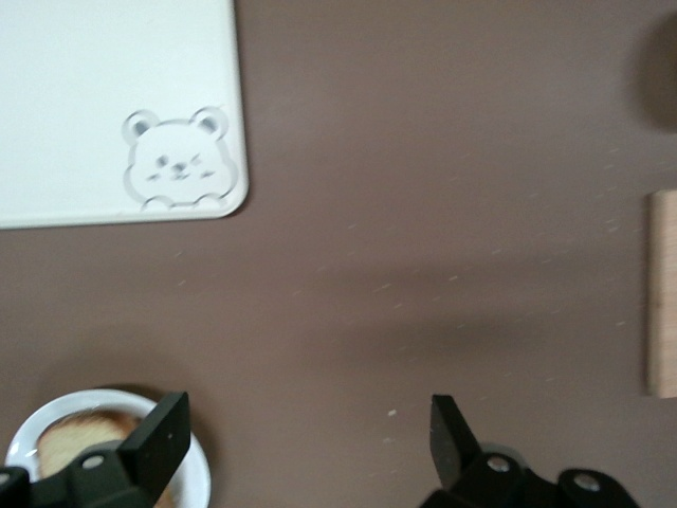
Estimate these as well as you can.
Question: Is the bread or is the point at (x=350, y=486) the farther one from the camera? If it isn't there, say 'n/a'.
Answer: point at (x=350, y=486)

